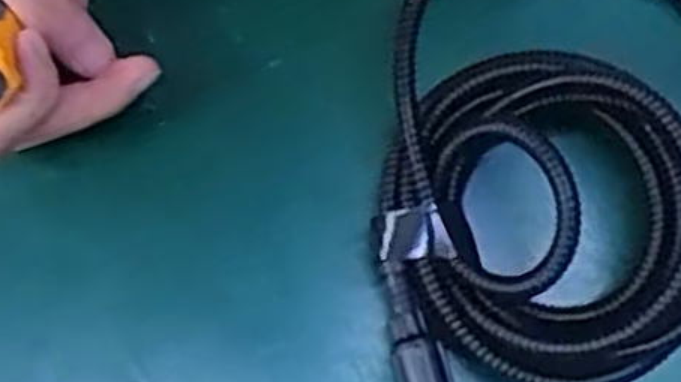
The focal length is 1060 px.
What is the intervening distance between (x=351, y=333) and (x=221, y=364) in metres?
0.046

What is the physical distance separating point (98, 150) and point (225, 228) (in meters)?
0.054

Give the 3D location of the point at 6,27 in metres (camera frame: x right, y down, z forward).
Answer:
(-0.107, -0.053, 0.342)

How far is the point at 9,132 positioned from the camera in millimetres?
340

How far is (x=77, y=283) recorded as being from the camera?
0.374 metres

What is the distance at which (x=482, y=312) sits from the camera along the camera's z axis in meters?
0.345

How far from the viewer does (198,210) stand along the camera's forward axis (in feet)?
1.263

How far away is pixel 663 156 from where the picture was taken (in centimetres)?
34.7

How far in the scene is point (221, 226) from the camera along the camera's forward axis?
38.4 centimetres

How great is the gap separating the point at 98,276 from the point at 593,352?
170mm

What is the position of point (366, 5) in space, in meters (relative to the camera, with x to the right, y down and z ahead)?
(0.010, -0.071, 0.401)

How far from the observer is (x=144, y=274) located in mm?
378

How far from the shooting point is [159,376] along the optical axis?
14.55 inches

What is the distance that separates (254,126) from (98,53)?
6.2cm

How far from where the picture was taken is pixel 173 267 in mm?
379

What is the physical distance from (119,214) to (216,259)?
0.126 ft

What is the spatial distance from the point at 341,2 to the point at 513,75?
0.081m

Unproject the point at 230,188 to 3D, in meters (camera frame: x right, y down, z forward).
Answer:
(-0.040, -0.001, 0.386)
